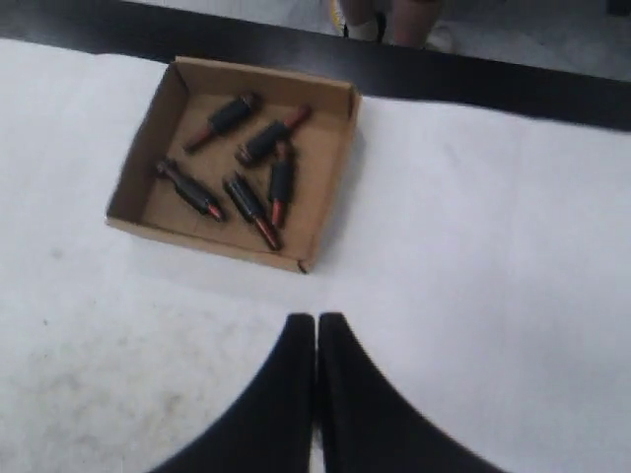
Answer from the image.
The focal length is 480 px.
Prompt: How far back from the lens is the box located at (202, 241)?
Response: about 0.349 meters

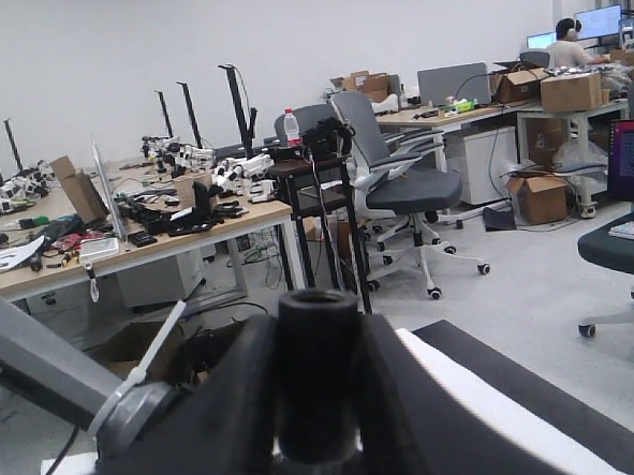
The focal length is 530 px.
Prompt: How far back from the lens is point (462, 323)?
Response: about 2.371 meters

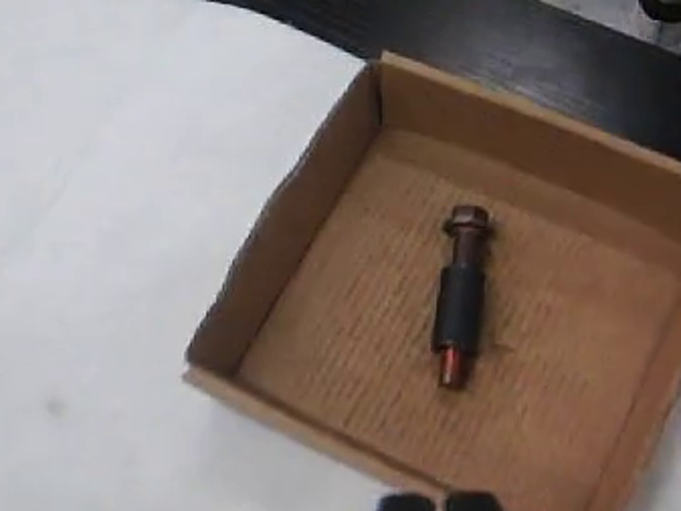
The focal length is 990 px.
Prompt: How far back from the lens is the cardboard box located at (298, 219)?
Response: about 0.412 meters

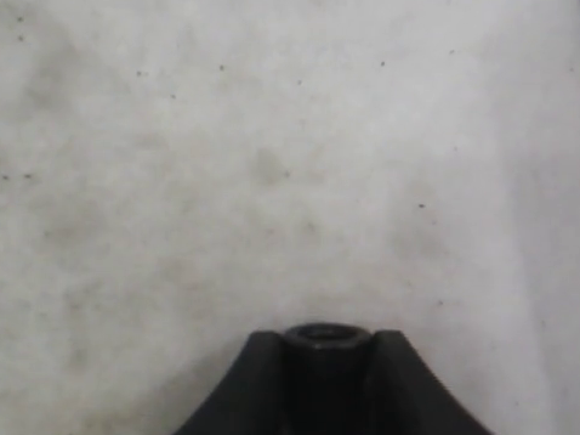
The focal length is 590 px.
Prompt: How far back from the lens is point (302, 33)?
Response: about 0.119 meters

